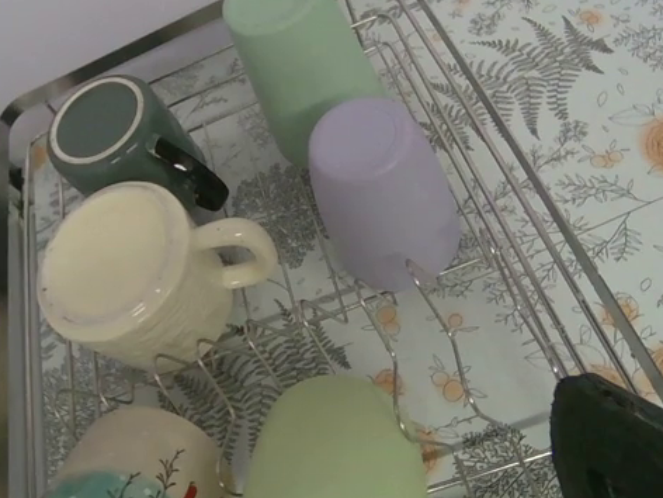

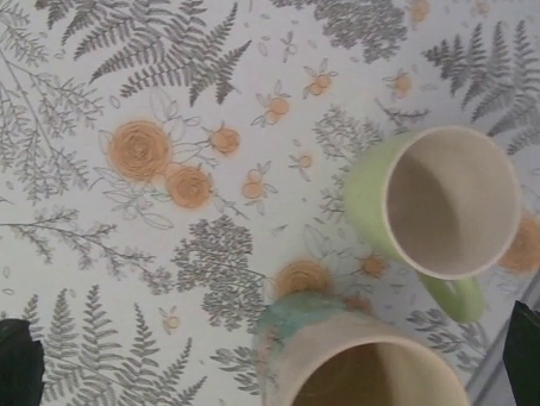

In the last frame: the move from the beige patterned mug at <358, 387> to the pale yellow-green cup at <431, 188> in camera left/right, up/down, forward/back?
5.6 centimeters to the right; 12.4 centimeters up; 3.3 centimeters forward
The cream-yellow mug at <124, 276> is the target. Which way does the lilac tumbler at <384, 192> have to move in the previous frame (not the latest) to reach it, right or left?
left
